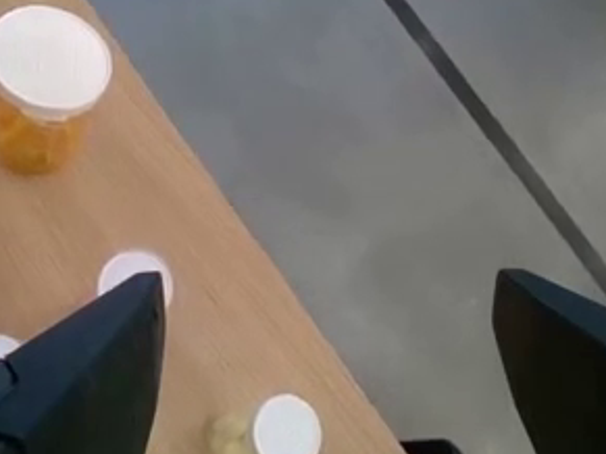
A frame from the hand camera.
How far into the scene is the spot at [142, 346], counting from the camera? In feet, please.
about 0.3 feet
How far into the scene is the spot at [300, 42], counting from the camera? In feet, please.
about 5.4 feet
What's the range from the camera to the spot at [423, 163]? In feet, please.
about 5.6 feet
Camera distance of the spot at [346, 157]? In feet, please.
about 5.3 feet
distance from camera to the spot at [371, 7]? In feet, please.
about 5.9 feet
